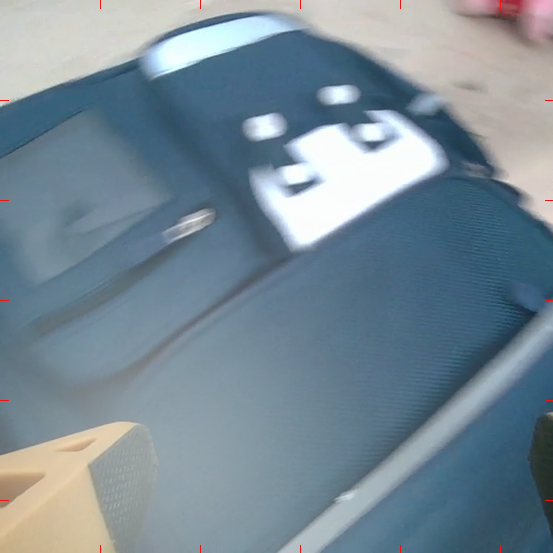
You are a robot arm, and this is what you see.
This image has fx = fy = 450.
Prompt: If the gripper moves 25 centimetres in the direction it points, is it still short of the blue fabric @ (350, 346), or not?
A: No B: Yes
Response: A

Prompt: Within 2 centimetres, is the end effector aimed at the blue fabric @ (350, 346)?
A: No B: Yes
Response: A

